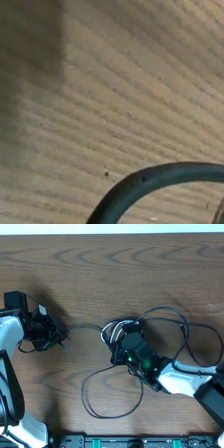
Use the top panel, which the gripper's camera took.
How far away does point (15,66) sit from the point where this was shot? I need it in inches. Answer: about 4 in
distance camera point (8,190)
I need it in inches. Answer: about 5 in
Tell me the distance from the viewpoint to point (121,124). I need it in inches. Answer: about 6 in
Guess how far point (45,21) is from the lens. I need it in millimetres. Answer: about 109 mm
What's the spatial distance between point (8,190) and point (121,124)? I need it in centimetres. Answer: about 4 cm
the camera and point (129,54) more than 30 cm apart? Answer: no
